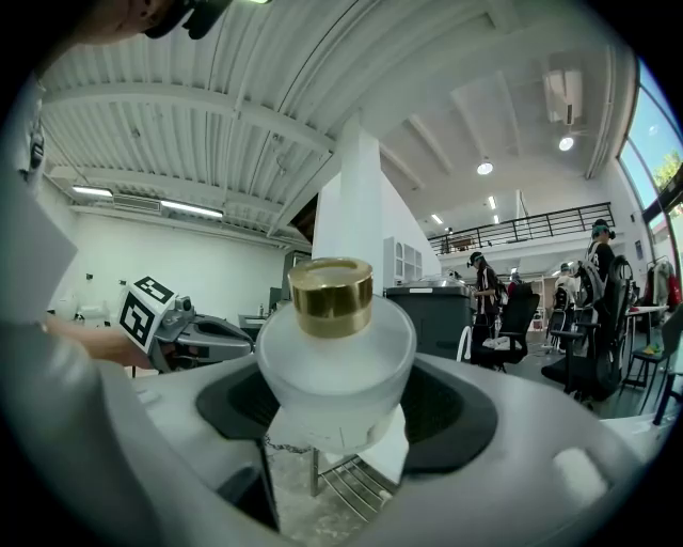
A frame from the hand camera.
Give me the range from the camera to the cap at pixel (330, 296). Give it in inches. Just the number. 2.5
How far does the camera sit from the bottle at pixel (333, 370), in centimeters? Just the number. 6.5
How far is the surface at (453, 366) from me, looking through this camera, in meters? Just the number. 0.067
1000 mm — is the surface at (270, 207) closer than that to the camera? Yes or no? No
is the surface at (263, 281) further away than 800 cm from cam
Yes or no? No
